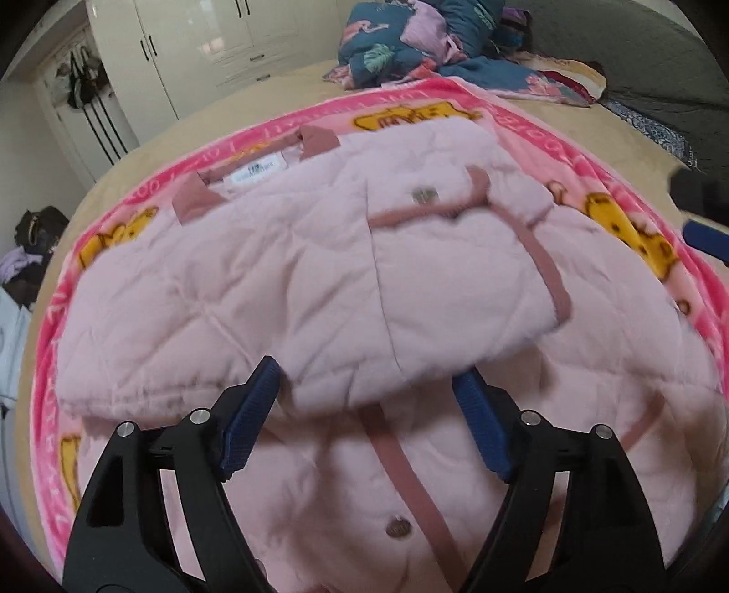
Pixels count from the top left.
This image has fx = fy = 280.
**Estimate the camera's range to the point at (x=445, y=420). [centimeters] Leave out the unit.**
13.8

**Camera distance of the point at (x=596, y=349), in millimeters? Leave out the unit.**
138

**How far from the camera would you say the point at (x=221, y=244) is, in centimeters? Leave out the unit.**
17.2

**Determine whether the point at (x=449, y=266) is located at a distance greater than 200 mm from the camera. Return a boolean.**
False

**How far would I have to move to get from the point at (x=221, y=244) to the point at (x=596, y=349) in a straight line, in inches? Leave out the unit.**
10.4

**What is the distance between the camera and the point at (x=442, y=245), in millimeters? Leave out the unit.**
138

